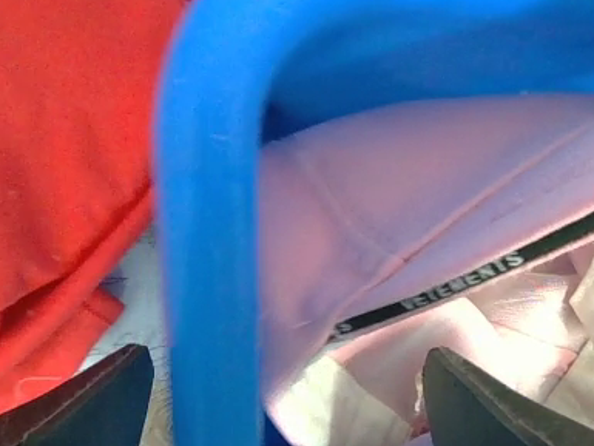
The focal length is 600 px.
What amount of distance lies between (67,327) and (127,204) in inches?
1.87

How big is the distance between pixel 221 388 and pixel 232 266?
0.024m

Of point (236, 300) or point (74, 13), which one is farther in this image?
point (74, 13)

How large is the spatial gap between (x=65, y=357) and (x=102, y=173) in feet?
0.219

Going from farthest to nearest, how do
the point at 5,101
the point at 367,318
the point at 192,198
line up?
1. the point at 5,101
2. the point at 367,318
3. the point at 192,198

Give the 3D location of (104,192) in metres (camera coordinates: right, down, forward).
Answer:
(-0.063, -0.010, 0.198)

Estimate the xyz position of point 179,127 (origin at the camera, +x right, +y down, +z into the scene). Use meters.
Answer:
(-0.021, -0.017, 0.111)

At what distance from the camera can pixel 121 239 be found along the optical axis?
0.203m

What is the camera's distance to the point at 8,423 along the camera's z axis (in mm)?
92

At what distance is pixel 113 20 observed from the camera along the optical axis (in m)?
0.191

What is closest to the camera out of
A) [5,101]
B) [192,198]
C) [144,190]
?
[192,198]

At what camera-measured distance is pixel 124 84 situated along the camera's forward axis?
0.640 ft

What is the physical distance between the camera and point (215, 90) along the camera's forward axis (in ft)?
0.364

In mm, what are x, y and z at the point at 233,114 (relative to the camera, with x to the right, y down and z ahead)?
(-12, -20, 112)

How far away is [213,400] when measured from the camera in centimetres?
11.4

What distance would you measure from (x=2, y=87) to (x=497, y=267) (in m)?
0.152

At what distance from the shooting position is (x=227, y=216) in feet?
0.369

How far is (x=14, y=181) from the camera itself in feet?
0.612

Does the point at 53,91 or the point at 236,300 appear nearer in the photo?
the point at 236,300

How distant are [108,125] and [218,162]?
9.8cm

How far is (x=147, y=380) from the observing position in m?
0.150

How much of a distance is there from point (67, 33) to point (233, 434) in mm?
136

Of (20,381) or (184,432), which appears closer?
(184,432)
